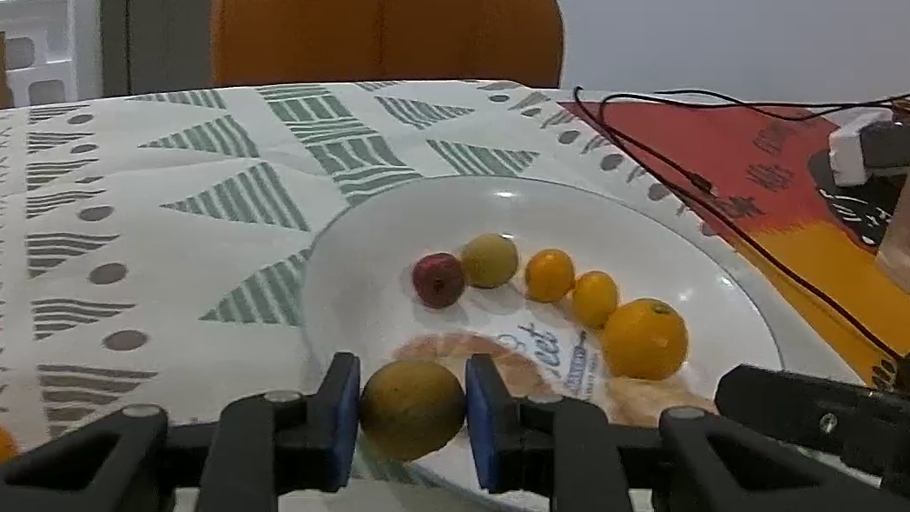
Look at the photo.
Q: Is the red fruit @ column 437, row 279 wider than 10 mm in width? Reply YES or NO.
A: YES
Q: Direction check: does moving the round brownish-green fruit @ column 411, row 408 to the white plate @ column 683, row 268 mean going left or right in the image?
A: right
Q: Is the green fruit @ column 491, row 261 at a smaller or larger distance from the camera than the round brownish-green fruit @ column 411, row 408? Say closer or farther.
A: farther
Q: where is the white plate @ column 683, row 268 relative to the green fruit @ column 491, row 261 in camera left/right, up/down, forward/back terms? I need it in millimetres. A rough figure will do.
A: right: 98, then down: 5, then forward: 3
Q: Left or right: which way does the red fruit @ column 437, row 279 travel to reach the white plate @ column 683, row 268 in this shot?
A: right
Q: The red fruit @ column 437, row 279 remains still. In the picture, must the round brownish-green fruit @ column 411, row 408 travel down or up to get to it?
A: up
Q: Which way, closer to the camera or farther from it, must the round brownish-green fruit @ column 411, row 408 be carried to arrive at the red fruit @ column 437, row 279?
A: farther
